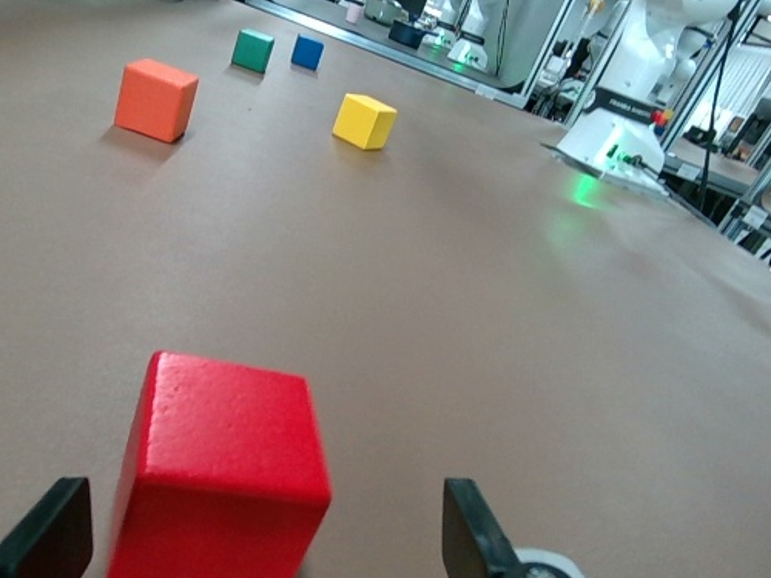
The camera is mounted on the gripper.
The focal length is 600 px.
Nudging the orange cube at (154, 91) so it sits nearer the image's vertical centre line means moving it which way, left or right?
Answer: right
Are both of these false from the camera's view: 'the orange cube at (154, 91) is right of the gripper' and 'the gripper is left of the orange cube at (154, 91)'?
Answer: yes
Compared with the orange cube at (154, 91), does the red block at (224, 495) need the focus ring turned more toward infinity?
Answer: no
